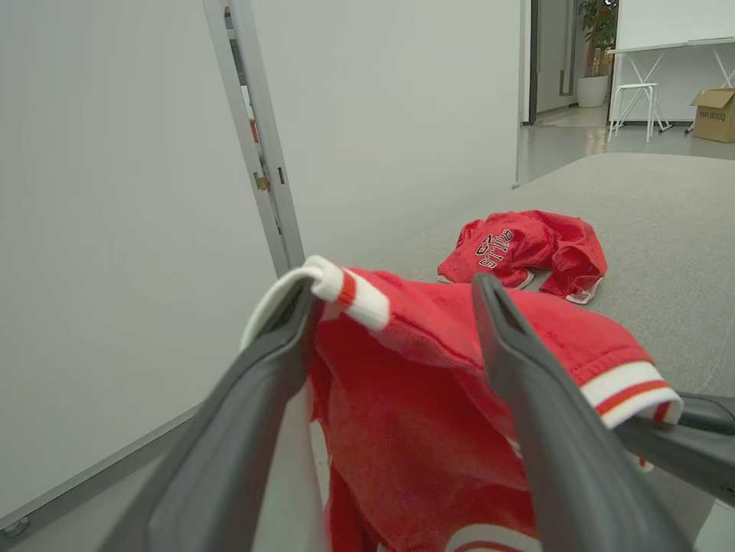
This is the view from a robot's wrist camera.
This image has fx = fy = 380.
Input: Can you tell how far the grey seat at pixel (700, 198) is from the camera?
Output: 70 centimeters
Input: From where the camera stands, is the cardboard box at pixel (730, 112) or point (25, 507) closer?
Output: point (25, 507)
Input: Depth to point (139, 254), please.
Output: 67 centimeters
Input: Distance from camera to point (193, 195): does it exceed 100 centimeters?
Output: no
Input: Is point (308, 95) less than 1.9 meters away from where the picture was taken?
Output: yes
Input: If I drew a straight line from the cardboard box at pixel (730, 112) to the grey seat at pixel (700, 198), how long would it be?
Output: 250 centimeters
